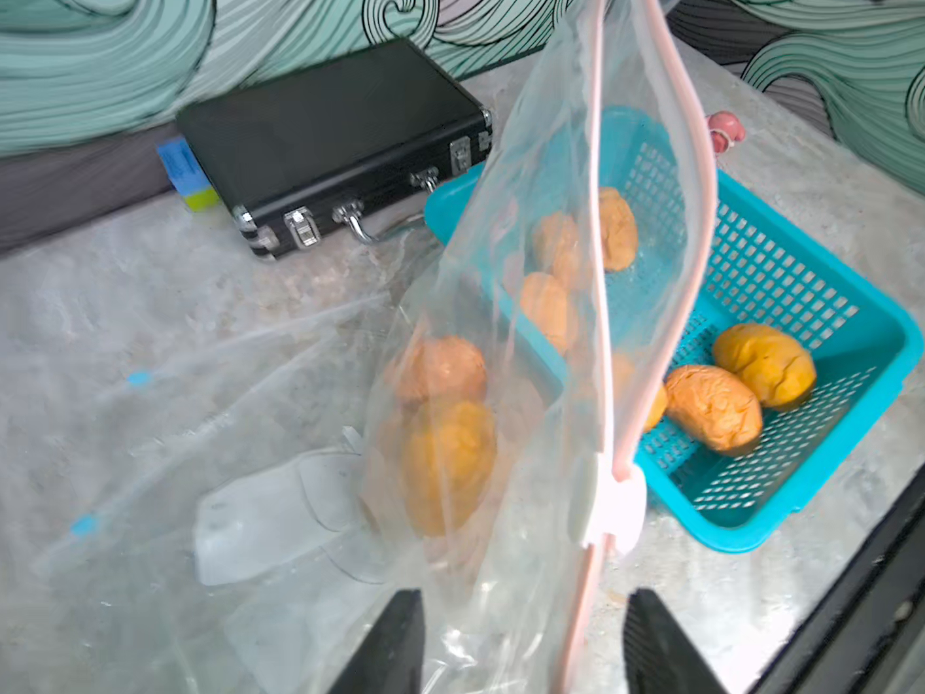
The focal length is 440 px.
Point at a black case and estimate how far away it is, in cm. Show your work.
Pixel: (314, 146)
Opposite edges: (217, 193), (483, 108)
Size in the image = √((483 - 217)² + (193 - 108)²) = 279 px
True size ≈ 29.3 cm
Depth = focal length · true size / size in the image = 440 · 29.3 / 279 = 46.2 cm
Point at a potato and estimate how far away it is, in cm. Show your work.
Pixel: (715, 410)
Opposite edges: (690, 435), (740, 380)
Size in the image = √((740 - 690)² + (435 - 380)²) = 74 px
True size ≈ 5.9 cm
Depth = focal length · true size / size in the image = 440 · 5.9 / 74 = 35.1 cm
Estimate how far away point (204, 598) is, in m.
0.326
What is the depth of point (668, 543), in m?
0.361
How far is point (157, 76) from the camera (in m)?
0.473
